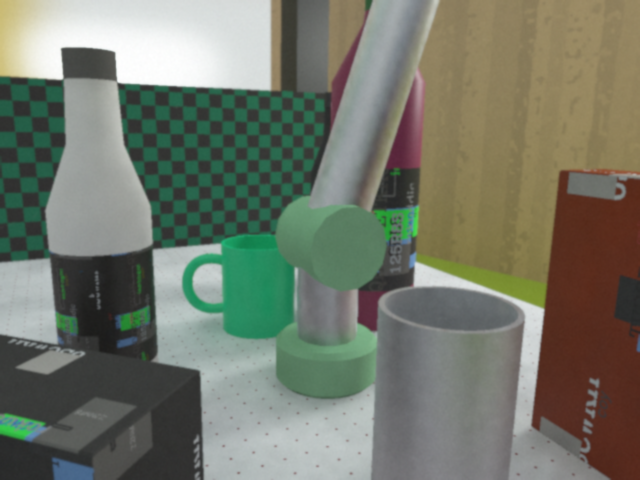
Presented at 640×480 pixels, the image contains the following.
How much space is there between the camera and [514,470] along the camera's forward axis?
0.296 meters

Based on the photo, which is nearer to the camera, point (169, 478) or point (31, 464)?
point (31, 464)

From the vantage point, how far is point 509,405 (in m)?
0.230

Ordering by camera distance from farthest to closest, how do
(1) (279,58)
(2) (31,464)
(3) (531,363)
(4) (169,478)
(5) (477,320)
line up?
(1) (279,58) → (3) (531,363) → (5) (477,320) → (4) (169,478) → (2) (31,464)

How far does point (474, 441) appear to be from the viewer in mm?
224

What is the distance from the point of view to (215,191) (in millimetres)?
843

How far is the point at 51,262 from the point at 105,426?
0.152 metres

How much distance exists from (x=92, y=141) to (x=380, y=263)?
20.1 cm

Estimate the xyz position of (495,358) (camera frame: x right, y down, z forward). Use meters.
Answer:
(0.074, 0.050, 0.218)

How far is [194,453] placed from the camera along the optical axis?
0.241 m

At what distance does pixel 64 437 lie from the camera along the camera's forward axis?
186mm

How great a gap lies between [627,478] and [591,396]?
4.4 centimetres

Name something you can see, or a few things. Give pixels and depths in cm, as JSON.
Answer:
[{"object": "bottle", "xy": [100, 220], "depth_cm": 29.6}]

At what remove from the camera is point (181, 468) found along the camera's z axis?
231 mm

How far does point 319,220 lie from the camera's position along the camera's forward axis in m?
0.346

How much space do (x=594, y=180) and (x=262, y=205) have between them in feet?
2.134

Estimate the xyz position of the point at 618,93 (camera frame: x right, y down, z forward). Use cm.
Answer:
(173.0, -84.9, 301.2)

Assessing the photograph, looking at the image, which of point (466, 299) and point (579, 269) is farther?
point (579, 269)
